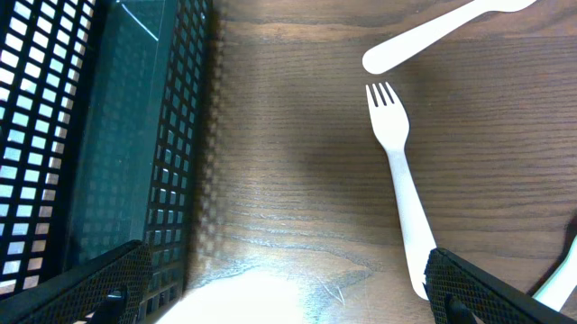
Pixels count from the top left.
Is a leftward sweep from the image centre the one that risks meeting the white spoon @ (398, 49)?
Answer:
No
Would the white fork @ (389, 120) be on the right or left hand side of a person facing the camera head-on?
Answer:
Left
Suppose the image is mirrored across its vertical midline. Is the white fork @ (389, 120) then left or right of centre?
Answer:
Left
